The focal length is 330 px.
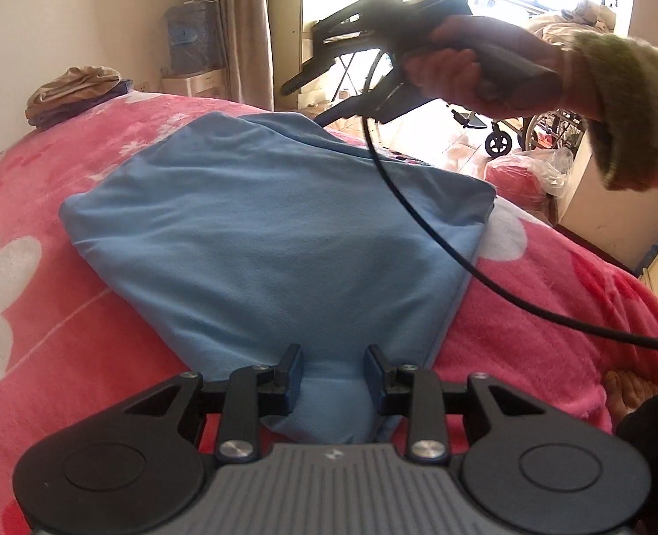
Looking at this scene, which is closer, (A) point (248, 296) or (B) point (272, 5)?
(A) point (248, 296)

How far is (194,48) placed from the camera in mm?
1204

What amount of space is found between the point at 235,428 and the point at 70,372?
159 mm

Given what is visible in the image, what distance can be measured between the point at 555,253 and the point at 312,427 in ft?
0.81

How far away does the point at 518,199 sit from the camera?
1167 millimetres

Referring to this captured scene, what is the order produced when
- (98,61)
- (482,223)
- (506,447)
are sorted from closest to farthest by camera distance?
(506,447), (482,223), (98,61)

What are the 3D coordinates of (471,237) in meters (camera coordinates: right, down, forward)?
(0.103, -0.022, 0.220)

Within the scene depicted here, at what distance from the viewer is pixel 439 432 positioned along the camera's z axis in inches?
2.54

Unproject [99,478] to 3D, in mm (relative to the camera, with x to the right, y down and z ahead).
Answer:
(-45, 40, 41)

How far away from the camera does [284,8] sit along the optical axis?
1.36 metres

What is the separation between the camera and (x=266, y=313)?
6.55 inches

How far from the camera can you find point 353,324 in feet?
0.55

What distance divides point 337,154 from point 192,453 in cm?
25.9

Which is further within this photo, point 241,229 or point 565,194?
point 565,194

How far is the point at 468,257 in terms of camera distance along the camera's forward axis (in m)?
0.21

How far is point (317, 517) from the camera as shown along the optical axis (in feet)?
0.14

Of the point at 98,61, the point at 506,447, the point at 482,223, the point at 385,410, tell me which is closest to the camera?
the point at 506,447

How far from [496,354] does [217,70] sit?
5.617ft

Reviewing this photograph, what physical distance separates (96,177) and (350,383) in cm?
33.9

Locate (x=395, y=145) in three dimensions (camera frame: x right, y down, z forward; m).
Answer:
(0.336, -0.621, 1.555)

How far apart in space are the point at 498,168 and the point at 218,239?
132.4cm

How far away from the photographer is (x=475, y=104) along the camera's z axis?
0.20 m

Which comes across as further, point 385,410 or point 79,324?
point 79,324
